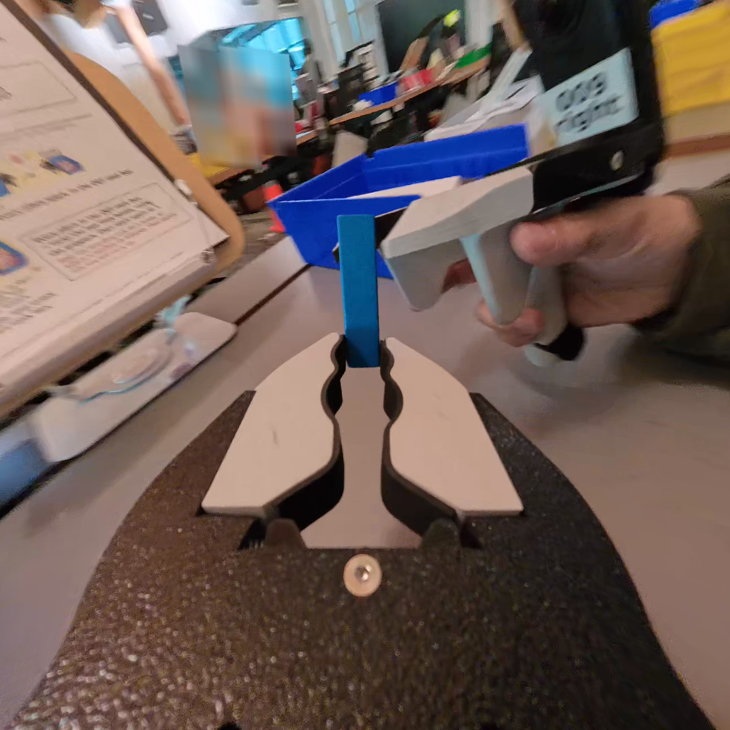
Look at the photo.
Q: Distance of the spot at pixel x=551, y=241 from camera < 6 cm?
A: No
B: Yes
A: A
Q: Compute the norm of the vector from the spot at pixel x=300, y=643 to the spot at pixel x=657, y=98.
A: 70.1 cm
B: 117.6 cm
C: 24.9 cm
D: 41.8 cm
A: C
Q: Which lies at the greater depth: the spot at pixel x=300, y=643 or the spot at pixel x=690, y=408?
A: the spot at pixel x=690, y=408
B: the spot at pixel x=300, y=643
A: A
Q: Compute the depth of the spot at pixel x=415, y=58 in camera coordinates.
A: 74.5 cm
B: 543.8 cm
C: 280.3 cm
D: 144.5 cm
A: C
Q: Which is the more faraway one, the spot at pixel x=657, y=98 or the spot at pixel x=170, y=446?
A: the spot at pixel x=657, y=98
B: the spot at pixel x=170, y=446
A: B
